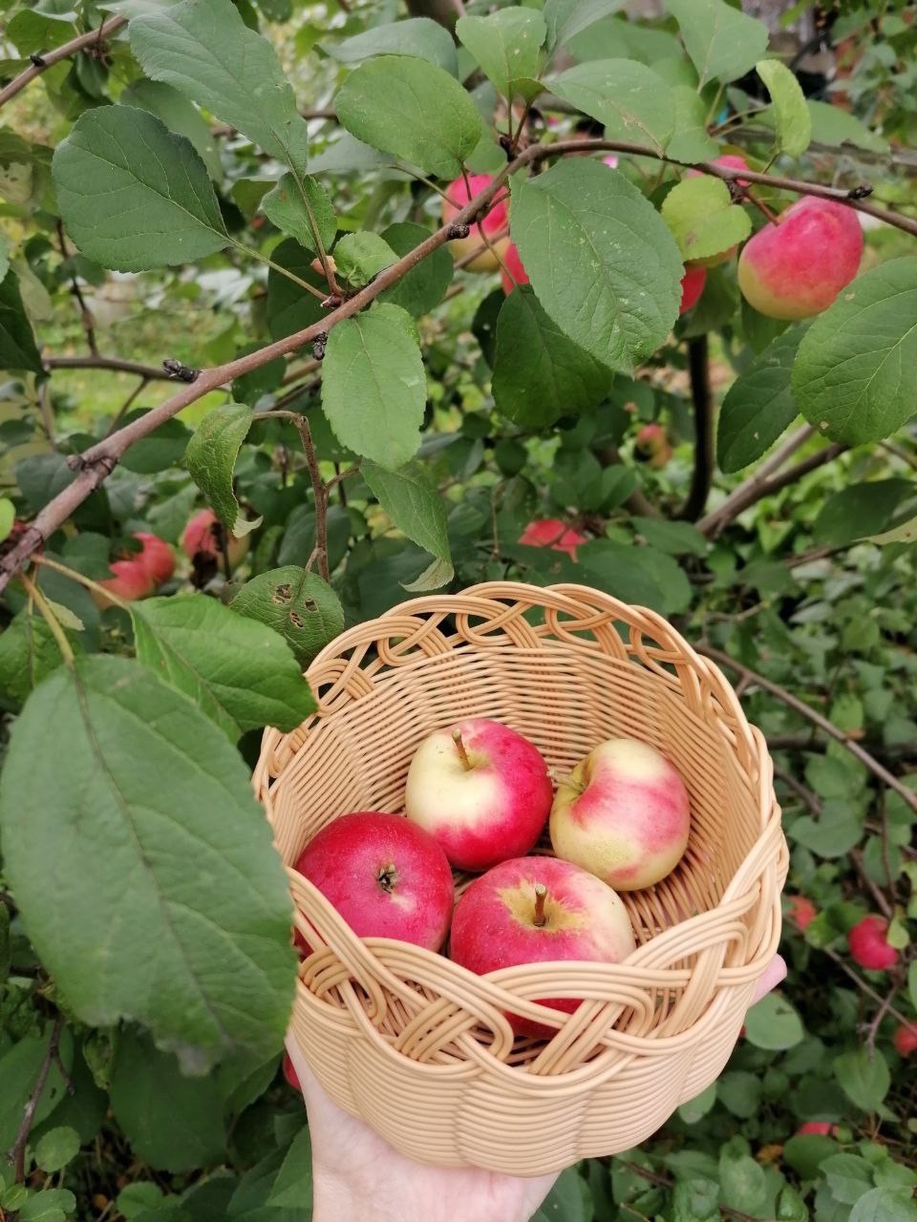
**Question:** width check, the green leaf at pixel (599, 261) vs 27 mm: is it wider
**Answer:** Yes

**Question:** Looking at the picture, what's the actual width of the red apple at pixel (540, 923) in millimeters? Leave out the unit.
**Answer:** 69

**Question:** Length of the green leaf at pixel (599, 261) in millimeters? Leave out the unit.
**Answer:** 71

**Question:** How far does the red apple at pixel (540, 923) lie from the point of view of this shot in millimeters? Leave out the unit.
**Answer:** 506

